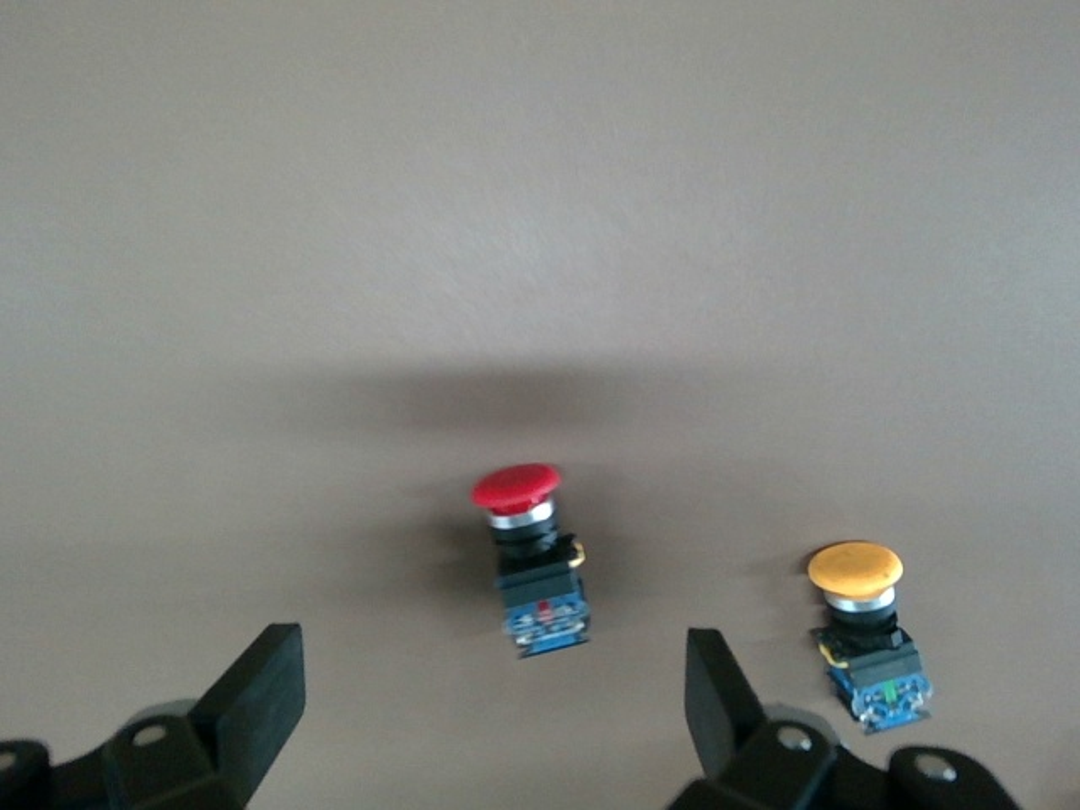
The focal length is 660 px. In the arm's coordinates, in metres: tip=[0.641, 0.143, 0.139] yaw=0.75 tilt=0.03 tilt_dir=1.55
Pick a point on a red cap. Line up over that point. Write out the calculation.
Red cap: pixel (512, 490)
Where the gripper would land: (510, 522)
Error right in the picture ~ 0.001 m
Error up in the picture ~ 0.013 m
Picture right, in the arm's axes = (cos(yaw), sin(yaw)) = (cos(0.75), sin(0.75)) = (0.732, 0.682)
Picture up, in the arm's axes = (-sin(yaw), cos(yaw)) = (-0.682, 0.732)
Move = error right * picture right + error up * picture up = 0.001 * (0.732, 0.682) + 0.013 * (-0.682, 0.732) = (-0.008, 0.010) m
New position = tip + move = (0.641, 0.143) + (-0.008, 0.010) = (0.633, 0.153) m
Length of the move = sqrt((-0.008)**2 + 0.010**2) = 0.013 m
Lined up already (within 0.02 m)? 0.013 < 0.02, so yes
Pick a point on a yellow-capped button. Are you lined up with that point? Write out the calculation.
Yellow-capped button: pixel (856, 569)
Where the gripper would land: (510, 522)
Error right in the picture ~ 0.155 m
Error up in the picture ~ -0.027 m
Picture right, in the arm's axes = (cos(yaw), sin(yaw)) = (cos(0.75), sin(0.75)) = (0.732, 0.682)
Picture up, in the arm's axes = (-sin(yaw), cos(yaw)) = (-0.682, 0.732)
Move = error right * picture right + error up * picture up = 0.155 * (0.732, 0.682) + (-0.027) * (-0.682, 0.732) = (0.132, 0.086) m
New position = tip + move = (0.641, 0.143) + (0.132, 0.086) = (0.773, 0.229) m
Length of the move = sqrt(0.132**2 + 0.086**2) = 0.158 m
Lined up (within 0.02 m)? 0.158 >= 0.02, so no
